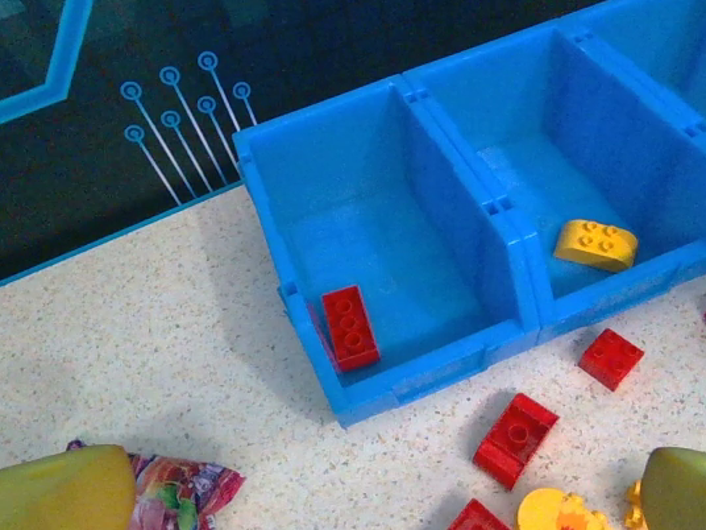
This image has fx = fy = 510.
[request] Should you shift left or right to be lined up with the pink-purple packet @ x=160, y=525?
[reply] left
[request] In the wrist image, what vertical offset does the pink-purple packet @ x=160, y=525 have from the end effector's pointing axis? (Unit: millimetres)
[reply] down 211
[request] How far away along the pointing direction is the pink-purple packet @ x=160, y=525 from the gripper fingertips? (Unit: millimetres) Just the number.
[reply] 150
